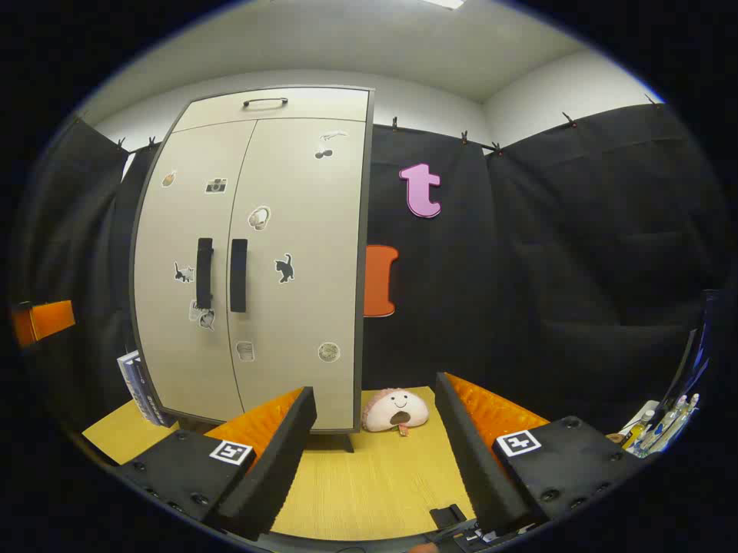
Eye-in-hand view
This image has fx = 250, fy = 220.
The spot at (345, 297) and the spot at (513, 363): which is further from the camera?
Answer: the spot at (513, 363)
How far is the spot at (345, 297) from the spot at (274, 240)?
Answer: 19.0 centimeters
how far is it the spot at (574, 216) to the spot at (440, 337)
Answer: 81.9 centimeters
